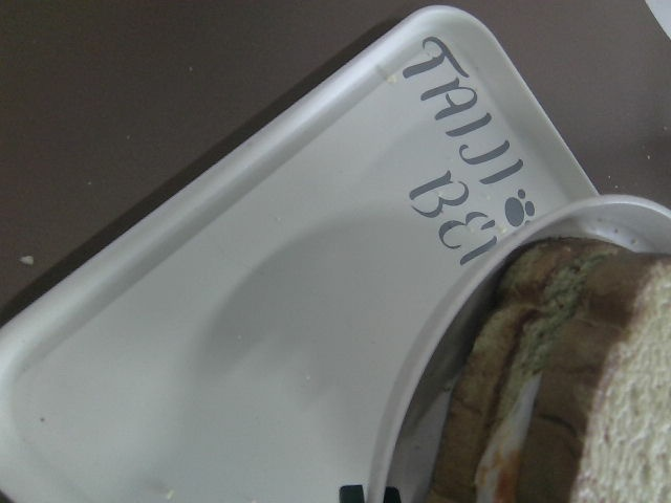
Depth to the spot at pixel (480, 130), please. 9.6 in, roughly.
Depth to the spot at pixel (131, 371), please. 6.9 in, roughly.
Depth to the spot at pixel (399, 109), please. 8.9 in, roughly.
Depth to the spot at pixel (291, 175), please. 8.0 in, roughly.
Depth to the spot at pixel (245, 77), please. 7.9 in, roughly.
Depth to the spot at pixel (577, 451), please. 4.9 in, roughly.
